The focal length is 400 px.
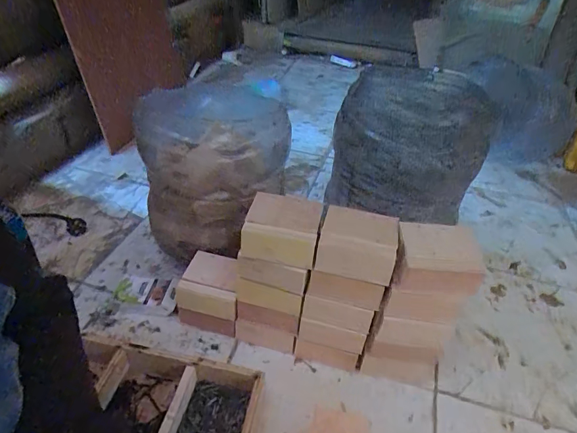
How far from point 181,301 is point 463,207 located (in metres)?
0.691

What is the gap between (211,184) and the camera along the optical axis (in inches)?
23.69

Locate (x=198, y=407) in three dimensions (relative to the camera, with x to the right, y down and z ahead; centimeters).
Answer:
(-11.9, 25.3, 53.5)

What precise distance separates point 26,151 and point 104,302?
470 millimetres

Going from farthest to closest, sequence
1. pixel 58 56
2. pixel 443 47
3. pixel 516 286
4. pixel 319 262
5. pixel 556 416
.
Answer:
pixel 443 47
pixel 58 56
pixel 516 286
pixel 556 416
pixel 319 262

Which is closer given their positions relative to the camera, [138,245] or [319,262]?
[319,262]

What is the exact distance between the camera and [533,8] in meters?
1.445

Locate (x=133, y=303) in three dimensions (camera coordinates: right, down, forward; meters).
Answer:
(-0.246, 0.138, 0.638)

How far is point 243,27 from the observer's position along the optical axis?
6.678ft

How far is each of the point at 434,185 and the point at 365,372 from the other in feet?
0.968

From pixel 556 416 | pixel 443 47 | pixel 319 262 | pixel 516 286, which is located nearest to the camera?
pixel 319 262

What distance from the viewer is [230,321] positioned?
598 millimetres

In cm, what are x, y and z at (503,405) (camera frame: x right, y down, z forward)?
(30.8, 27.0, 57.6)

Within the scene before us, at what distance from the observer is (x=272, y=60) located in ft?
5.806

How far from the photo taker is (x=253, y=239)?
49.9 cm

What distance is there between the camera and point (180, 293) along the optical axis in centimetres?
60.5

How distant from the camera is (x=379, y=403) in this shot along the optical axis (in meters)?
0.557

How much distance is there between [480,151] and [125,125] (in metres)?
0.783

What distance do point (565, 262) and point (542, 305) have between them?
173 millimetres

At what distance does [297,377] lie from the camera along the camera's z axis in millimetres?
592

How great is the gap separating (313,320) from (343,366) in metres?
0.095

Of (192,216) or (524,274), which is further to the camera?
(524,274)

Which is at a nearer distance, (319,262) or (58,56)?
(319,262)
